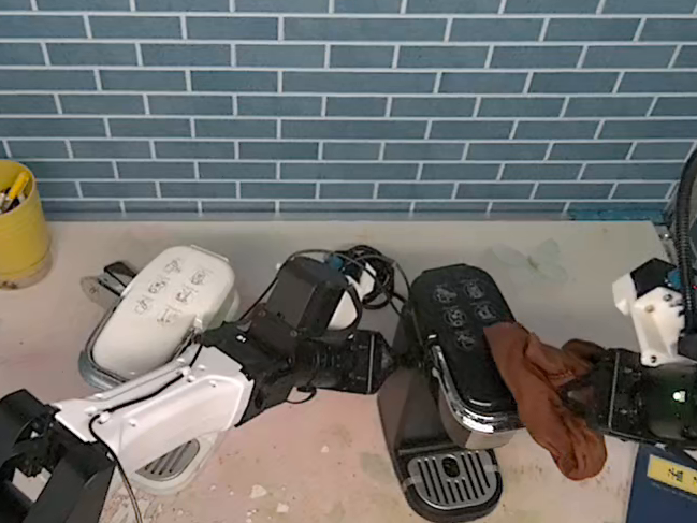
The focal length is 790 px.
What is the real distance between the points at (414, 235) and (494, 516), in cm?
46.9
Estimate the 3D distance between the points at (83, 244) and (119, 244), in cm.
5.5
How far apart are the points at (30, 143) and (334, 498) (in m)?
0.674
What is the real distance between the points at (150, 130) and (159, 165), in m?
0.071
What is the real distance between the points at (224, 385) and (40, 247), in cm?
56.6
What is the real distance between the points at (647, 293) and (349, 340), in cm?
29.0
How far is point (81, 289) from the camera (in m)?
1.132
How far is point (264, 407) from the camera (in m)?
0.689
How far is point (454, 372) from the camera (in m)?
0.776
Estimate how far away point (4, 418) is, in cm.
52.0
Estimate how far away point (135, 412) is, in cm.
56.1
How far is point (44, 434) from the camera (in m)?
0.534
